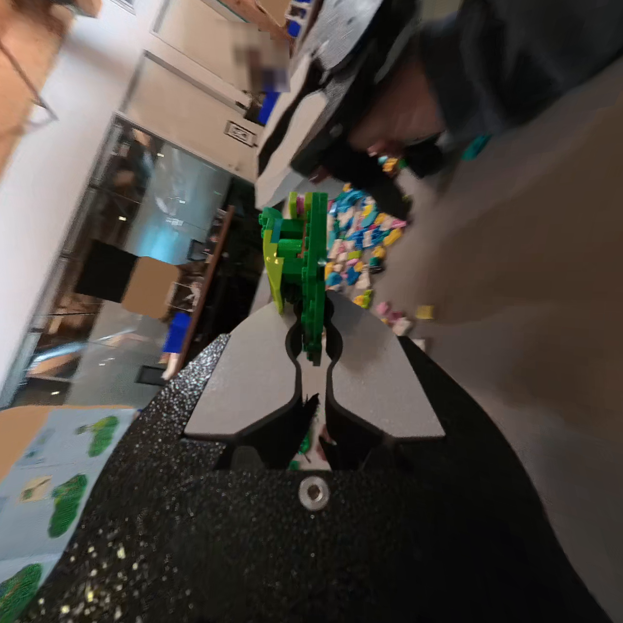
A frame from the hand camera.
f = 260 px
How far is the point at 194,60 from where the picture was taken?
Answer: approx. 3.64 m
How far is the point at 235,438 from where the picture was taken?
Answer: approx. 0.06 m
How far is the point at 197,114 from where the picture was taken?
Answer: approx. 3.68 m
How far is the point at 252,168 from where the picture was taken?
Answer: approx. 3.98 m
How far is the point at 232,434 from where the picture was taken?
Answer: approx. 0.06 m
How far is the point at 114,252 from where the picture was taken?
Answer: approx. 1.41 m
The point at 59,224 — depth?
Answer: approx. 3.05 m
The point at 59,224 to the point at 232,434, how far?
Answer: approx. 4.31 m
